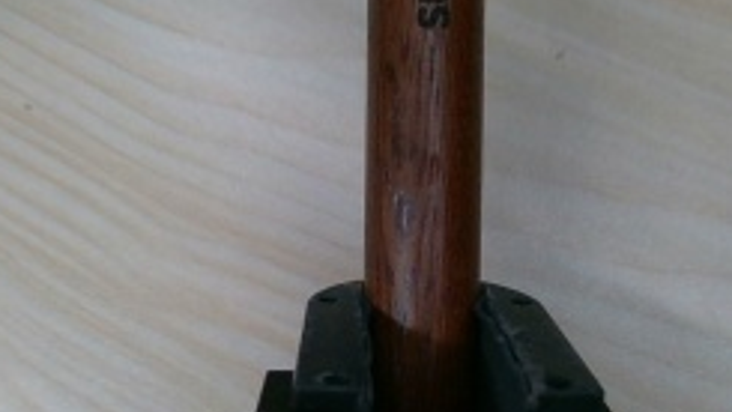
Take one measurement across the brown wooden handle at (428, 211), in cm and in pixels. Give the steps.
Physical span ≈ 1.5 cm
Edge pixels: (368, 210), (479, 212)
Apparent span = √((479 - 368)² + (212 - 210)²) = 111 px
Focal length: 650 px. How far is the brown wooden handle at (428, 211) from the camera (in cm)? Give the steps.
Depth = focal length × physical span / apparent span = 650 × 1.5 / 111 = 8.8 cm
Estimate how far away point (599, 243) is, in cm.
14.1
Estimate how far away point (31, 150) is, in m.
0.16
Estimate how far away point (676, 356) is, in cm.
13.5
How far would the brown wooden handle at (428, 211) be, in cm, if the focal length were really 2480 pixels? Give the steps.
Depth = focal length × physical span / apparent span = 2480 × 1.5 / 111 = 33.5 cm
